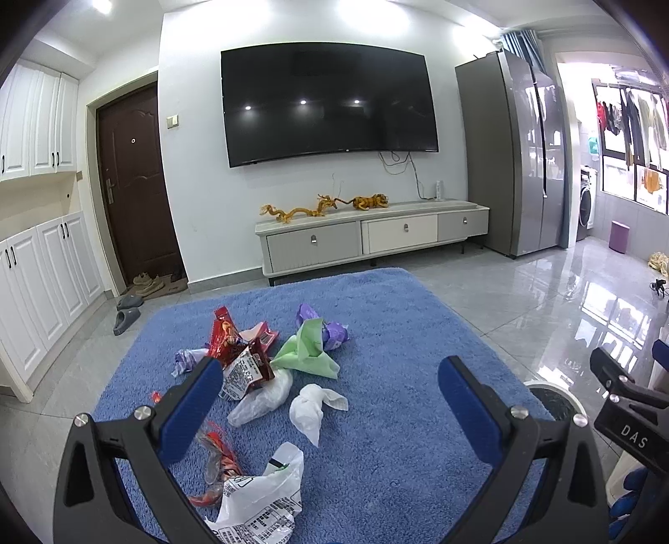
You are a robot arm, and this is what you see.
farther target (the white printed bag at pixel (259, 498), point (545, 213)):
Point (545, 213).
sensor-to-white crumpled tissue at pixel (311, 408) distance:
22 cm.
nearest pick (the red snack packets at pixel (240, 349), the blue-towelled worktop at pixel (418, 334)):
The red snack packets.
point (373, 153) vs the green wrapper at pixel (307, 349) nearer camera:
The green wrapper at pixel (307, 349).
lens-to-purple wrapper at pixel (330, 330) distance:
32 cm.
point (146, 230) camera depth:
191 cm.
point (248, 331) vs point (121, 180) farther:
Point (121, 180).
